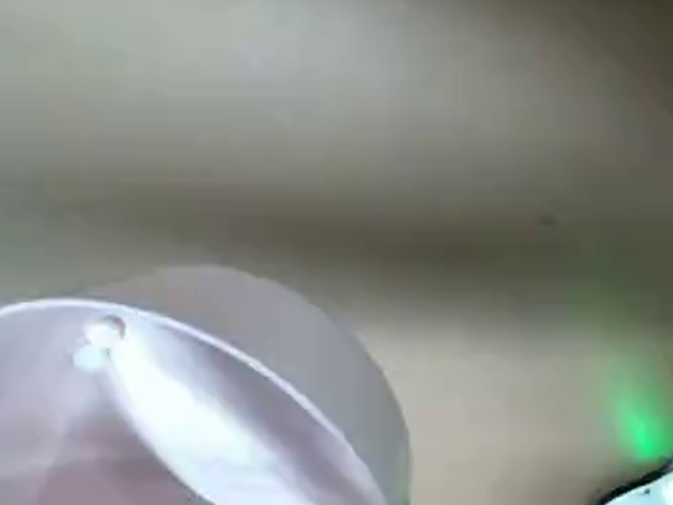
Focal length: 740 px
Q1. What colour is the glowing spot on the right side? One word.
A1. Green

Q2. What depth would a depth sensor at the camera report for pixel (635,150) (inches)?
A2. 17.7

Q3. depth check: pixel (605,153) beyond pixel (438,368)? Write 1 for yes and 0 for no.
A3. 0

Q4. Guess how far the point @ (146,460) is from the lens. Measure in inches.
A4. 8.0

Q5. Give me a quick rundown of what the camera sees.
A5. A blurry close-up of a plain beige-grey surface with a darker band running across it. A pale, translucent-looking rounded object with a bright rim fills the lower left. There's a glowing patch at the right, with part of a light-coloured, dark-edged object in the corner below it.

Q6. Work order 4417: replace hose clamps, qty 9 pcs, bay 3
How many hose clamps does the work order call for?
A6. 9 pcs

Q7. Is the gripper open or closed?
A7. Can't tell from this view

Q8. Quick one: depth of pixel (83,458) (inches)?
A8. 7.6

